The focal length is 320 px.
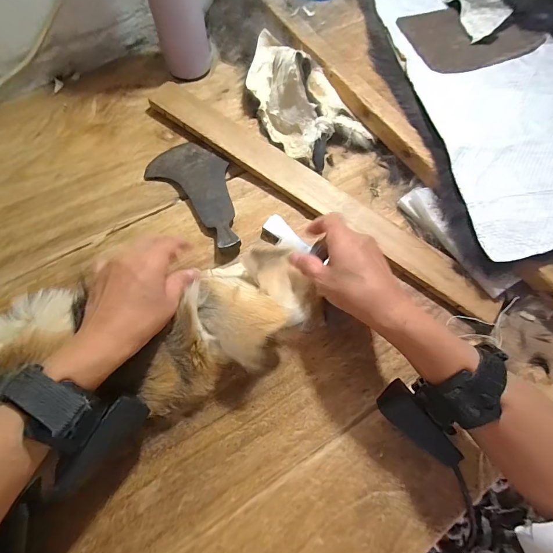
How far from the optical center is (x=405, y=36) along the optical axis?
452mm

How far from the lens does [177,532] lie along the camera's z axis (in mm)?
273

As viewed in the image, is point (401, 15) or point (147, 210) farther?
point (401, 15)

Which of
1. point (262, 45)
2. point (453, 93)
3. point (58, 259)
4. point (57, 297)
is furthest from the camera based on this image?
point (262, 45)

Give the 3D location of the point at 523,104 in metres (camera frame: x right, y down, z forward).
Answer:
(0.311, -0.216, 0.405)

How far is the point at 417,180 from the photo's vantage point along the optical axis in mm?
400

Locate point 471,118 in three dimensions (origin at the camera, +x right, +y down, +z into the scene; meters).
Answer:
(0.235, -0.190, 0.388)

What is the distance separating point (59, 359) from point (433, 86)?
490 mm

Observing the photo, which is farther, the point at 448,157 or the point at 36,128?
the point at 36,128

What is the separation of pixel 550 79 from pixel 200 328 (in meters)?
0.55

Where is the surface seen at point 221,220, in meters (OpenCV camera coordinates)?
(-0.064, -0.065, 0.374)

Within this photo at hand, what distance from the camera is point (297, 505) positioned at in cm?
28.3

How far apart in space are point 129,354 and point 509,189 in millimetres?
413

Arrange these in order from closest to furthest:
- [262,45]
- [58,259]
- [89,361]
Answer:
[89,361], [58,259], [262,45]

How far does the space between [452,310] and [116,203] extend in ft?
1.34

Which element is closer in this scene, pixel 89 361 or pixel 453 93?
pixel 89 361

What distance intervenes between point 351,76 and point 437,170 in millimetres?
176

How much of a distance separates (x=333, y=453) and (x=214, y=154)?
0.37 metres

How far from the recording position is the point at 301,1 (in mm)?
473

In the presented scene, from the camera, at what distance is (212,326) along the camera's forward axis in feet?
0.97

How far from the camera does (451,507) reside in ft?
0.93

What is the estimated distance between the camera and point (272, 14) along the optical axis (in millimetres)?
457

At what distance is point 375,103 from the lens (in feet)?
1.35
